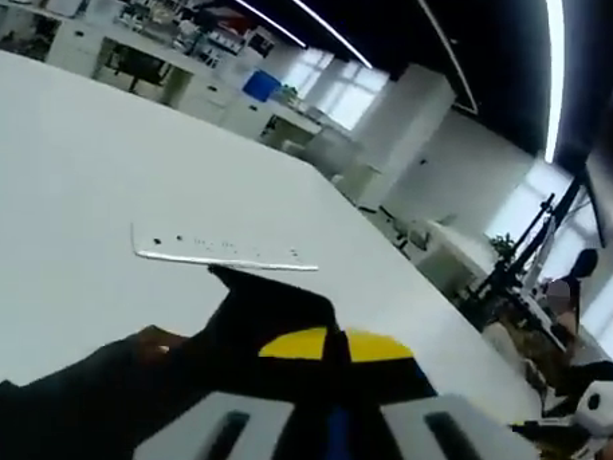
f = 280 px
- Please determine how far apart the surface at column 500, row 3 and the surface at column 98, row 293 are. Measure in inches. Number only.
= 132.0
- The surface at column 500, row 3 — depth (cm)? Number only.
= 158.1
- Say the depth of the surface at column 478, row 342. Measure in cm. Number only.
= 58.0
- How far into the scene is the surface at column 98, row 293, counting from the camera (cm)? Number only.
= 19.9
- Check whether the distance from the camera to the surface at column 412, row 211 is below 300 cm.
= no
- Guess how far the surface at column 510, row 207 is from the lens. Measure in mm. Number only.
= 3834
